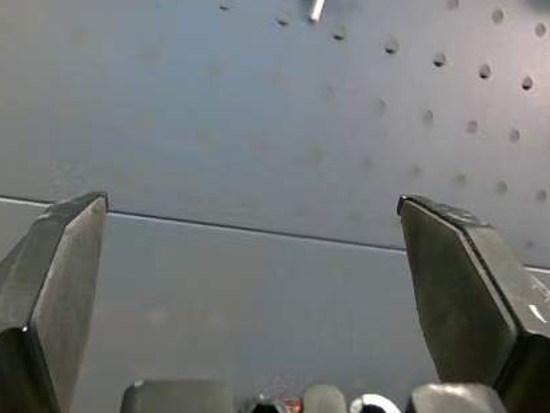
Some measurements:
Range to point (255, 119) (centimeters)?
About 20.4 cm.
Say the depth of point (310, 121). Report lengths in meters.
0.214 m.
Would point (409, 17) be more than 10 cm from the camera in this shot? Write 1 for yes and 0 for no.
1
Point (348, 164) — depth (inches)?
It's about 8.8 in away.
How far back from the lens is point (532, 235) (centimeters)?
Roughly 26.9 cm.
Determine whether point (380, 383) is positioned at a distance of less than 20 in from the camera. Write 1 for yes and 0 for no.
1
